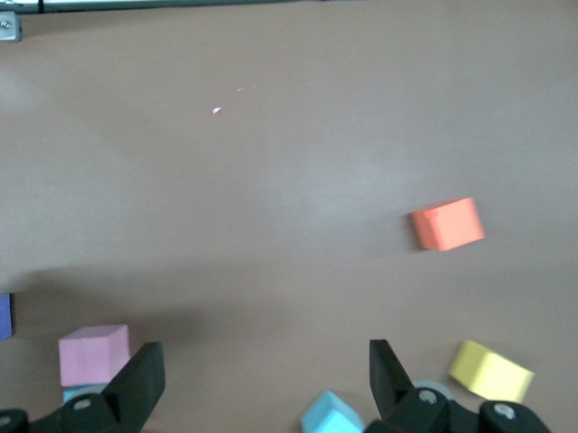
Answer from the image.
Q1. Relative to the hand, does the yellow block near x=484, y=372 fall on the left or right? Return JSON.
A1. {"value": "right"}

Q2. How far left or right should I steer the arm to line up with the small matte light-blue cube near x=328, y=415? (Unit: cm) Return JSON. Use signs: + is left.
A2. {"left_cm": -6.3}

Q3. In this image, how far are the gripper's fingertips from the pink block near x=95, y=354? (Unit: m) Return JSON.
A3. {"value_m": 0.387}

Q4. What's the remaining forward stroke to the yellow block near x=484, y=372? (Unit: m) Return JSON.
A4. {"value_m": 0.288}

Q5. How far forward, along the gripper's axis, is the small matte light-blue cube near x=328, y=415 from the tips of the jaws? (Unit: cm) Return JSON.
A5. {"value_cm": 27.7}

